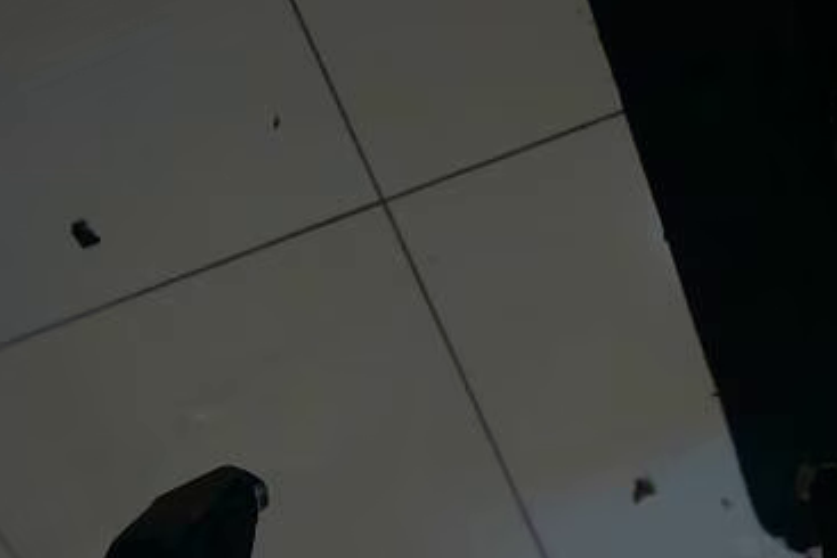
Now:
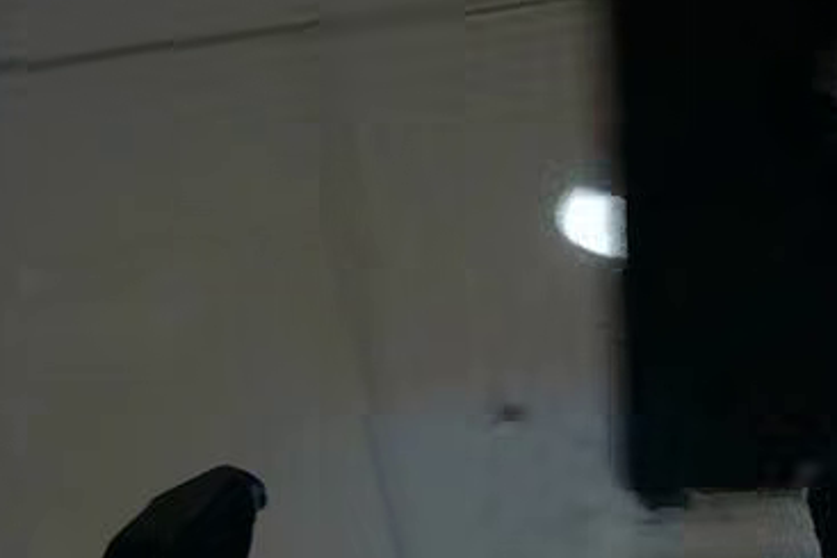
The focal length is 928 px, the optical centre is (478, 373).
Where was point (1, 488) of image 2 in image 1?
out of view
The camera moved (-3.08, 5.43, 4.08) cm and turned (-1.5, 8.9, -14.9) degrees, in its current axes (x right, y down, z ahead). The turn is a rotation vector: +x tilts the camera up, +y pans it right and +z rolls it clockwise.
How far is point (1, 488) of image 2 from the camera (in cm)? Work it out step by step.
Match in image 1: out of view, so can't triangulate
Estimated depth ≈ 79.5 cm
